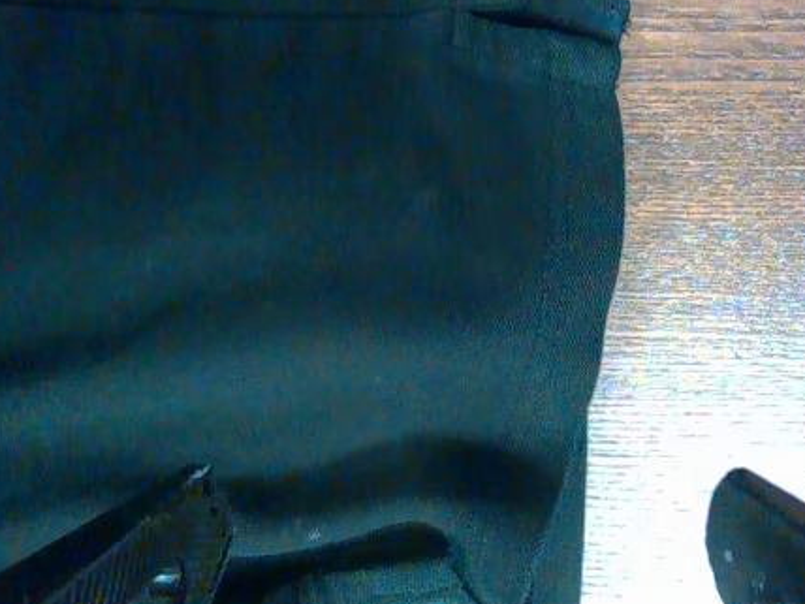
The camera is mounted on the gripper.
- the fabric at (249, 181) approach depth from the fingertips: 9 cm
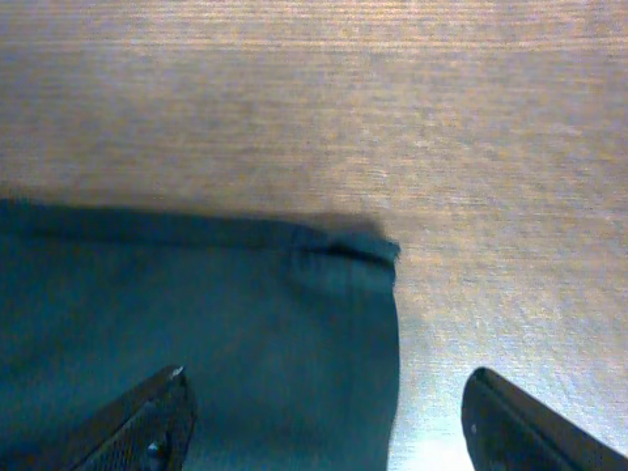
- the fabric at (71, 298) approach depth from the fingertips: 8 cm
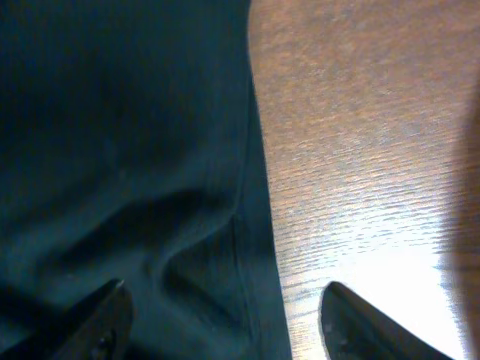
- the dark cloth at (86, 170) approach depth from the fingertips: 9 cm
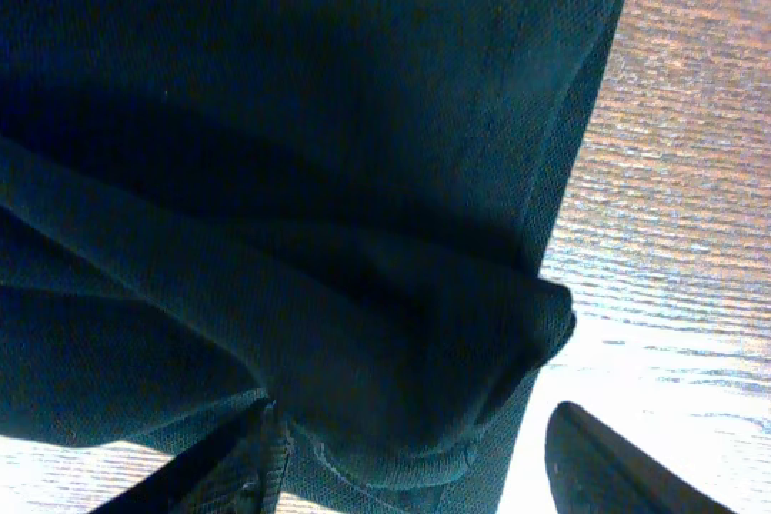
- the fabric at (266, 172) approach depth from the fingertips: 4 cm
